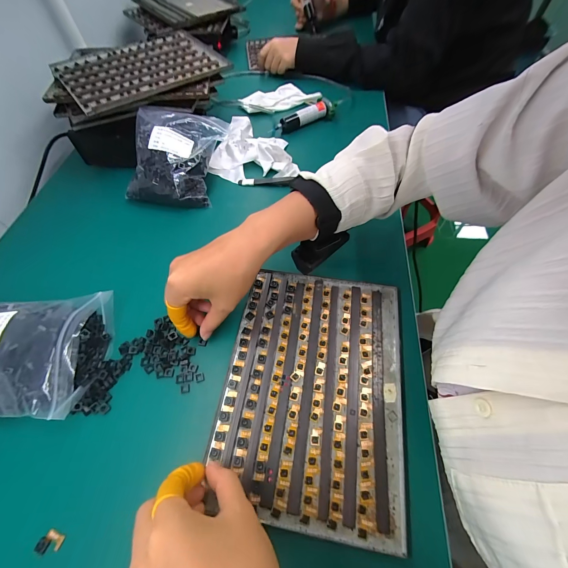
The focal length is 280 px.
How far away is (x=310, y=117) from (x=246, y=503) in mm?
587

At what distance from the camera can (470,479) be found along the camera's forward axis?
0.203 metres

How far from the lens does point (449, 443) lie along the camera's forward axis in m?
0.224

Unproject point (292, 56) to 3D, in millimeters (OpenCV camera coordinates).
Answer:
(19, -530, 647)

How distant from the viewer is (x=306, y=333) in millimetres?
319

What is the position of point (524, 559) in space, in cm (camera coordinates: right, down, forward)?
(13.8, 15.8, 15.9)

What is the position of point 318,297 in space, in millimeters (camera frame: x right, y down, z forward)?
(43, 17, 343)

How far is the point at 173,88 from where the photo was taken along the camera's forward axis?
44.0 cm

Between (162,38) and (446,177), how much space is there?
0.583 metres

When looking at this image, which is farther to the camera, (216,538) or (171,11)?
(171,11)

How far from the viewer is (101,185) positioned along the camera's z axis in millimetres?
491

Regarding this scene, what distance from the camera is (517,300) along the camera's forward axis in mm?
182

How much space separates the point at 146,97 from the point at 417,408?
1.865ft

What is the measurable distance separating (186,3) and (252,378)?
0.921 metres

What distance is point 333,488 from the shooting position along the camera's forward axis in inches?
9.62

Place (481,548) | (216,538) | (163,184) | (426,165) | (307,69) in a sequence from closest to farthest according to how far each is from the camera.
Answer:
(216,538)
(481,548)
(426,165)
(163,184)
(307,69)

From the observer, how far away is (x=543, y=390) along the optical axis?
0.532ft

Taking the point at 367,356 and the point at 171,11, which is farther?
the point at 171,11

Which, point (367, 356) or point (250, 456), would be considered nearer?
point (250, 456)

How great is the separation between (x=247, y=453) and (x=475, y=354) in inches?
8.35

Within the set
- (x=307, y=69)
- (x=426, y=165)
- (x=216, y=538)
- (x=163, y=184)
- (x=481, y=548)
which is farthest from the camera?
(x=307, y=69)

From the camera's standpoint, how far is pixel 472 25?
1.891ft

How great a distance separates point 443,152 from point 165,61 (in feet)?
1.611
